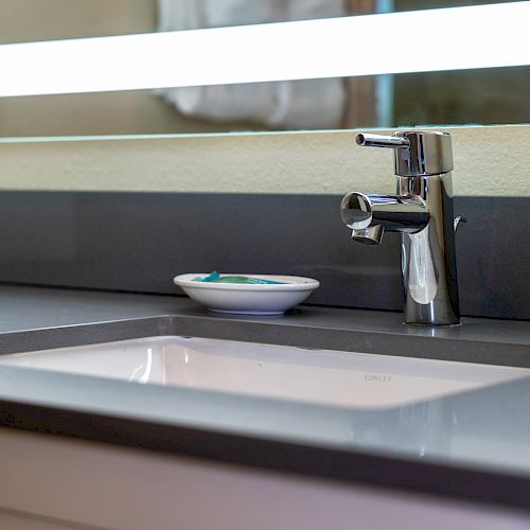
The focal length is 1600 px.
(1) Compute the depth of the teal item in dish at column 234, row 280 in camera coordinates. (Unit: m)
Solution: 1.4 meters
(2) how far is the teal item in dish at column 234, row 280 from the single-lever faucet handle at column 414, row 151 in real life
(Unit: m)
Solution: 0.2 meters
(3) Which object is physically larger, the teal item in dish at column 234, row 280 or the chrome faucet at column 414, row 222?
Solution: the chrome faucet
